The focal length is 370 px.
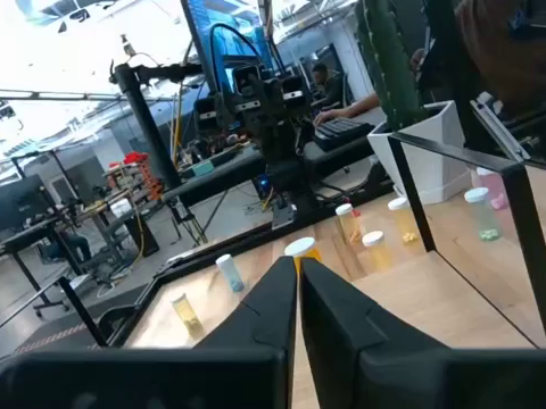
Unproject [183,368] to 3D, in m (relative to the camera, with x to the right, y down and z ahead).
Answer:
(-0.009, 0.016, 0.035)

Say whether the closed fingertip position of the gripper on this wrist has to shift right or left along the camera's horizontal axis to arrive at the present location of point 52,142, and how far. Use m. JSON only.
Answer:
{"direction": "left", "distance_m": 2.312}

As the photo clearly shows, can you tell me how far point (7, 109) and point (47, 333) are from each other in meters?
2.29

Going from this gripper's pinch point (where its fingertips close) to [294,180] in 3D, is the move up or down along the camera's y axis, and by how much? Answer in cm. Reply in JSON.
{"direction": "up", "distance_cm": 6.8}

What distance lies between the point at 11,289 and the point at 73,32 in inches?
104.85

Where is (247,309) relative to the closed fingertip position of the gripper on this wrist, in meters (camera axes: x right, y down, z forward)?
(-0.012, 0.001, -0.037)

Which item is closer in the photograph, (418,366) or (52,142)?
(418,366)

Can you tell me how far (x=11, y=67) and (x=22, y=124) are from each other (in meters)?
0.55

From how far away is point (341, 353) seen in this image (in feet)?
0.21

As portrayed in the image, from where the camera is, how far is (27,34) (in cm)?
335.8

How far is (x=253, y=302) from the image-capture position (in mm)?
75

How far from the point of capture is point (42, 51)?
11.411 feet

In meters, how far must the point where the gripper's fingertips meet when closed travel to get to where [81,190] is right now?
4.28

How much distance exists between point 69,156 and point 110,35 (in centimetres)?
130.0

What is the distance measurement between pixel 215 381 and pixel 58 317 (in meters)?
3.74

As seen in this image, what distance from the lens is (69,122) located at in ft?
12.48

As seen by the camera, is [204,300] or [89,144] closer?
[204,300]

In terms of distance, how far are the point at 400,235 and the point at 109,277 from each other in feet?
11.37

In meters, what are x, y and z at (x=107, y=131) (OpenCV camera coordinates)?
(-1.800, -0.797, 3.949)

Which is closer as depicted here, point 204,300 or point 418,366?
point 418,366

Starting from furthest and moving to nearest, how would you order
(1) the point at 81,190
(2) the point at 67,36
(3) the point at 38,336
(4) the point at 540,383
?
(1) the point at 81,190 → (2) the point at 67,36 → (3) the point at 38,336 → (4) the point at 540,383

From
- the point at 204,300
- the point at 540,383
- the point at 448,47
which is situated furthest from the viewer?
the point at 448,47

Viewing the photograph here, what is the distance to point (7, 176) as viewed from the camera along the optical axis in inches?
147.20

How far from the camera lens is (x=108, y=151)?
3958 mm

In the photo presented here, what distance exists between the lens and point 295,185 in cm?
73.1

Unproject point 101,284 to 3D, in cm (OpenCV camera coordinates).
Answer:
(-157.9, 73.9, 333.3)

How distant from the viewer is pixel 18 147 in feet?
12.11
